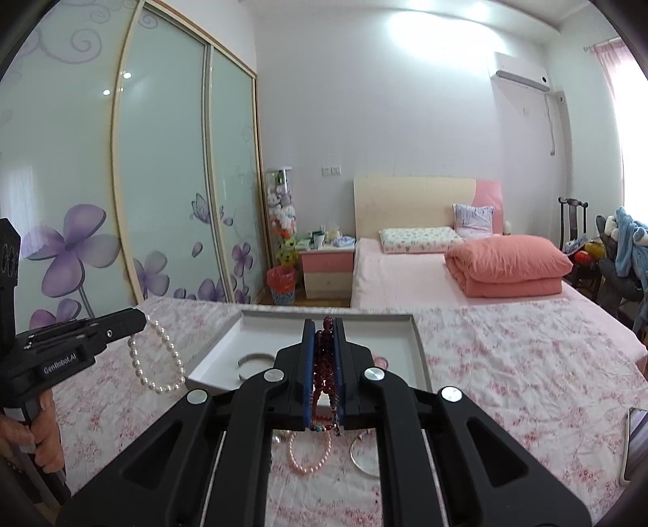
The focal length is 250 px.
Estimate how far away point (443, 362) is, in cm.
32.7
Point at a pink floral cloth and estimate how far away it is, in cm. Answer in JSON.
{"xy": [482, 352], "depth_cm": 32.5}
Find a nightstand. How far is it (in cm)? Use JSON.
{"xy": [327, 268], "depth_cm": 212.0}
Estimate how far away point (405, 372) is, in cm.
31.6
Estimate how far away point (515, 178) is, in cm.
190.2
